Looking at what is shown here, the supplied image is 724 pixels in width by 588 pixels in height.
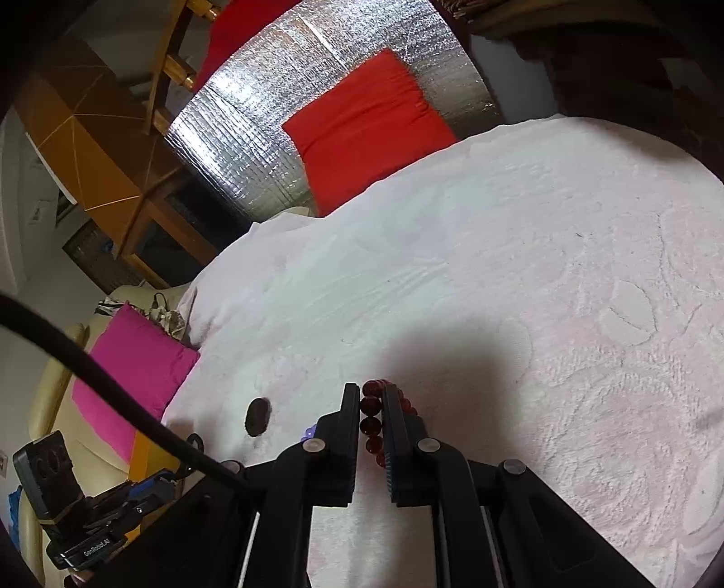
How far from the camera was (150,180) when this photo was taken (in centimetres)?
68.8

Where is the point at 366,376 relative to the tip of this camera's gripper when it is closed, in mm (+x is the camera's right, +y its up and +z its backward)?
(-1, -12, -95)

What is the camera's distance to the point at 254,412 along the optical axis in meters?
0.280

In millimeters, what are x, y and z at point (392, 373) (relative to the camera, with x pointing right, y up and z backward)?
(21, -43, -212)

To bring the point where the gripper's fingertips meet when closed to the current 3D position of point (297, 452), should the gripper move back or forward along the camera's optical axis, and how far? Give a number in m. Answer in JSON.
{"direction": "back", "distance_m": 0.053}

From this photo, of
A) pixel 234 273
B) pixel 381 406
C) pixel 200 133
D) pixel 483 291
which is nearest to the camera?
pixel 381 406

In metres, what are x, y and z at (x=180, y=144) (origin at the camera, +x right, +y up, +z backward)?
(-0.706, 0.657, -0.722)

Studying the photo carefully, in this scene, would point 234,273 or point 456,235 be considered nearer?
point 456,235

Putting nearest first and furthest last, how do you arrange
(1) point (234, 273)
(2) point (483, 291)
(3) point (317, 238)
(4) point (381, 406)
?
(4) point (381, 406) → (2) point (483, 291) → (3) point (317, 238) → (1) point (234, 273)

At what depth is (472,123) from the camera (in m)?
0.644

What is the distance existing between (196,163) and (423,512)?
118.1cm

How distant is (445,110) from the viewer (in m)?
0.628

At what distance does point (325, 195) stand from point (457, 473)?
71.4 cm

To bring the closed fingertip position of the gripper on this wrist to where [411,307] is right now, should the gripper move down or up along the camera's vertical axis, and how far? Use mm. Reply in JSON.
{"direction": "up", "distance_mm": 45}

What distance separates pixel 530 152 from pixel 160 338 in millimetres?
874

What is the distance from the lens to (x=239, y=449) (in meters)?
0.269

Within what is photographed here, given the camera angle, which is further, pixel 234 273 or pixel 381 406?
pixel 234 273

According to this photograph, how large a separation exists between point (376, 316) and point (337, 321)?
2.06 inches

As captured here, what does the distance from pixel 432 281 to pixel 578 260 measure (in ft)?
0.433

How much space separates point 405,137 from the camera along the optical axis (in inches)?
21.64

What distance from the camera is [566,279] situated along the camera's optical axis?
0.165 m

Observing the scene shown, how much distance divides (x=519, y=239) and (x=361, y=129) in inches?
22.37

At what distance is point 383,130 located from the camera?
0.563m

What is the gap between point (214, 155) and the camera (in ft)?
2.544

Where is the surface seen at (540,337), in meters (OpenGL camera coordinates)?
(0.115, -0.013, -0.157)

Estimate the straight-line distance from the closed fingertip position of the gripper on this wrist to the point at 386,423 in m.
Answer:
0.036

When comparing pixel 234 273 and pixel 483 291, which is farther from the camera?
pixel 234 273
